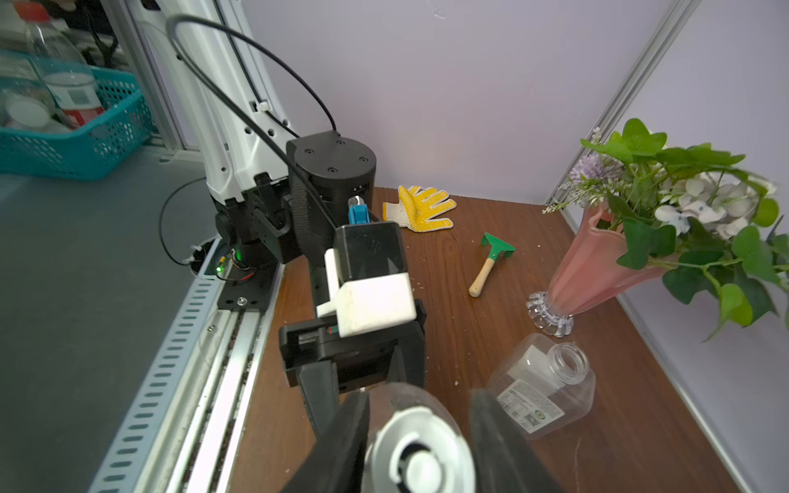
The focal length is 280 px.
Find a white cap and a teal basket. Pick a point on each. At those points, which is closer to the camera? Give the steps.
White cap: at (417, 454), depth ≈ 7.0 cm
Teal basket: at (80, 155), depth ≈ 51.3 cm
Comparison: 7.0 < 51.3
Answer: white cap
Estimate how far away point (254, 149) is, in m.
0.31
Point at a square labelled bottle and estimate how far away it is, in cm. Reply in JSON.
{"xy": [540, 384], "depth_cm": 32.0}
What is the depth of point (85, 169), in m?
0.53
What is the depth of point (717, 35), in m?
0.50
